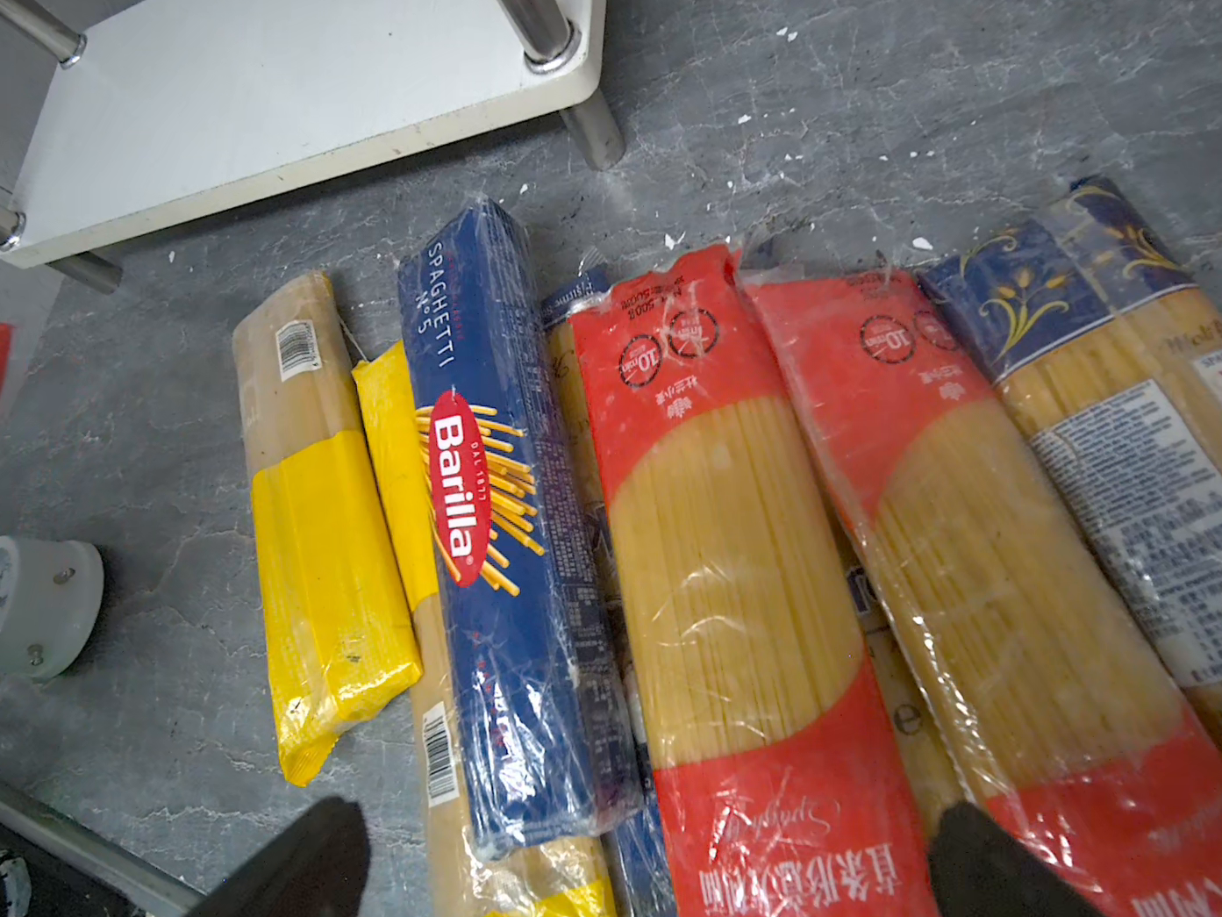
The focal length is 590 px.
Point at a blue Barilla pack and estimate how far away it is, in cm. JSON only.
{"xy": [540, 699], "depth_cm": 21.1}
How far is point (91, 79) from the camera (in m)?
0.46
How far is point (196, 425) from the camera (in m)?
0.42
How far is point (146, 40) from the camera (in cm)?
44.5
